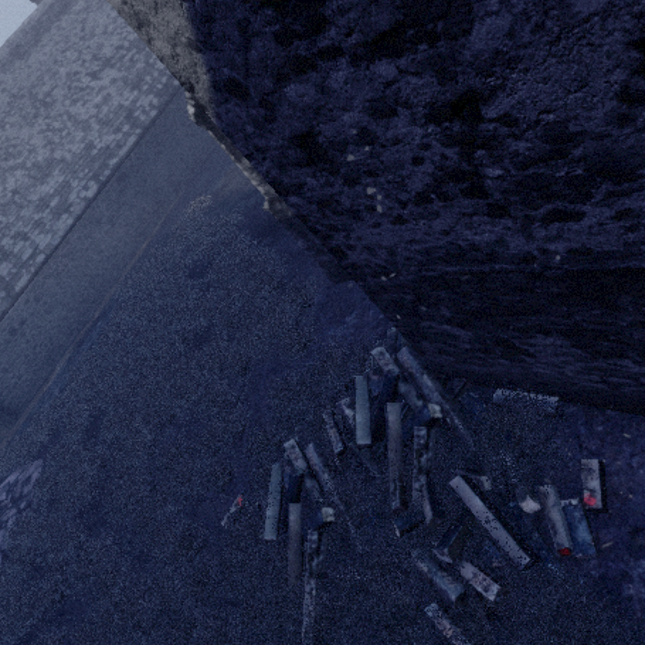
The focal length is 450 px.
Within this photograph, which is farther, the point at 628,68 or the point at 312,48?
the point at 312,48

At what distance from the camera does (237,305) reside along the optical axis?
1136 centimetres

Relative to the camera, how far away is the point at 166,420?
407 inches

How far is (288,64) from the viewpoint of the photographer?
314 centimetres

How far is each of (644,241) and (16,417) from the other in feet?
74.3

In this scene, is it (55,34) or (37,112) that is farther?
(55,34)

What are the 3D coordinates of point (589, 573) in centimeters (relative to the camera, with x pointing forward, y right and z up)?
(394, 242, -228)

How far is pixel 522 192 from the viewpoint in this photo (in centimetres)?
301

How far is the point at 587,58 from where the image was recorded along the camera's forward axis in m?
2.21

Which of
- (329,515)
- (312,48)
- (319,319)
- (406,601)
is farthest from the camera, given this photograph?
(319,319)

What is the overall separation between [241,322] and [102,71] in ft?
64.3

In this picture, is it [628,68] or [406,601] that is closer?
[628,68]

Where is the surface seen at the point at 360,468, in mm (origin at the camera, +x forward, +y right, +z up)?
(6085, 526, -2032)

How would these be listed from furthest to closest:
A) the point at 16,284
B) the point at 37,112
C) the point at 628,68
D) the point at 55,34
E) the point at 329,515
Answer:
the point at 55,34, the point at 37,112, the point at 16,284, the point at 329,515, the point at 628,68

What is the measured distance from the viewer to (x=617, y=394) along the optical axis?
458 centimetres

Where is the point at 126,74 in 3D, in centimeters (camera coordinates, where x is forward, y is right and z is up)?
(2303, -941, 1172)

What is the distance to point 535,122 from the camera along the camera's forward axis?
2587mm

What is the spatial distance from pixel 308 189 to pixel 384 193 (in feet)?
2.66

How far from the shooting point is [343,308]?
906cm

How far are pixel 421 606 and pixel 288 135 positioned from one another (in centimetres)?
482

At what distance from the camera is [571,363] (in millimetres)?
4475

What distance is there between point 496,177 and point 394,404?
3.56 meters

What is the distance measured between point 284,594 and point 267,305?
607cm
